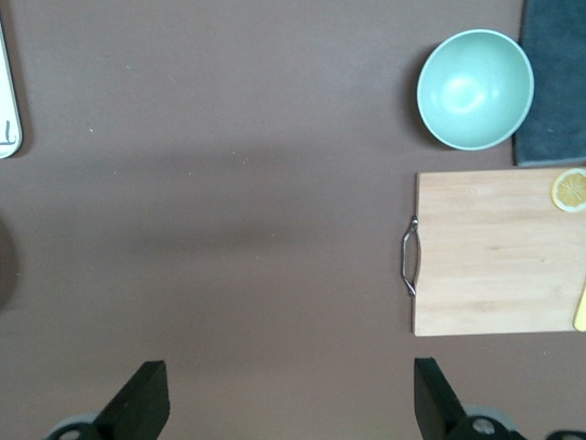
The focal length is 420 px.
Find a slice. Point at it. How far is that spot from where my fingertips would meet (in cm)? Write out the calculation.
Where the fingertips would meet: at (292, 365), depth ≈ 16.4 cm
Slice: at (573, 192), depth ≈ 54.5 cm
Forward = object depth − fingertip depth = 54.5 − 16.4 = 38.1 cm
Right of the fingertips ≈ 34.3 cm
Down from the fingertips ≈ -8.7 cm
Distance = √(forward² + right² + down²) = √(38.1² + 34.3² + (-8.7)²) = 52.0 cm
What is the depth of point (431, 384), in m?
0.127
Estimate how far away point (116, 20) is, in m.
0.500
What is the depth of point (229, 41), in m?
0.507
